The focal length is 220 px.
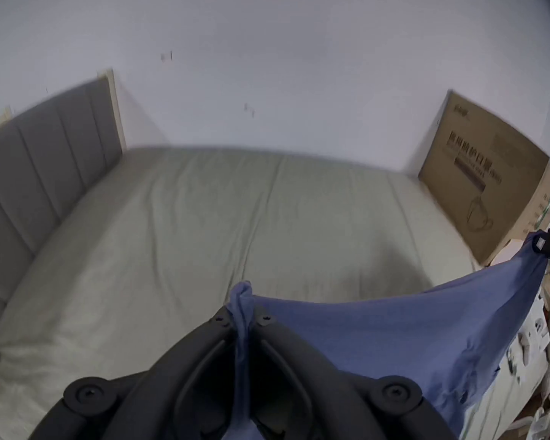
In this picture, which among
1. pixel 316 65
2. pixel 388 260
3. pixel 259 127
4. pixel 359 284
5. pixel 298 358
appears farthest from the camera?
pixel 259 127

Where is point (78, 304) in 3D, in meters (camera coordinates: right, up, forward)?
(-0.400, -0.181, 0.299)

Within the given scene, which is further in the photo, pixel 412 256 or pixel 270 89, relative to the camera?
pixel 270 89

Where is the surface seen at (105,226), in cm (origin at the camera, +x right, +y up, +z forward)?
(-45.8, -1.8, 46.6)

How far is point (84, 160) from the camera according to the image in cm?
53.2

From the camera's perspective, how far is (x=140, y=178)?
647 millimetres

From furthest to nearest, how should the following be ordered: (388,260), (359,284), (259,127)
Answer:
1. (259,127)
2. (388,260)
3. (359,284)

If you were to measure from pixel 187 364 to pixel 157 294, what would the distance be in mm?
384

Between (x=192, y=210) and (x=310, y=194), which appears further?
(x=310, y=194)

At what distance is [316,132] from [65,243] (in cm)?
98.0

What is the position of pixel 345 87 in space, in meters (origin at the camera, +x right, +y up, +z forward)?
(0.298, 0.519, 0.734)

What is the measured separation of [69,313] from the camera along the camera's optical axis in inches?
10.88

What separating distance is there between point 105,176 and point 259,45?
0.761 metres

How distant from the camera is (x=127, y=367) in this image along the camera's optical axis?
0.824 feet

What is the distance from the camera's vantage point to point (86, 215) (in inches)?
18.87

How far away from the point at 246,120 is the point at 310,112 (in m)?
0.263

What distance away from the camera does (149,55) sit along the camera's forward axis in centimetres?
57.7

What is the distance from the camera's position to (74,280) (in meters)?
0.331

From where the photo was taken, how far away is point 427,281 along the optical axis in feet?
1.639

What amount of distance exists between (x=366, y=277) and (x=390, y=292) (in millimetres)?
73

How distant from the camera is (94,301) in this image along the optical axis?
1.035 feet

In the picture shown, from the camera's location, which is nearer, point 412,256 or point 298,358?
point 298,358

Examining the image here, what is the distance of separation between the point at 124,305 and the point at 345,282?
47.3 cm
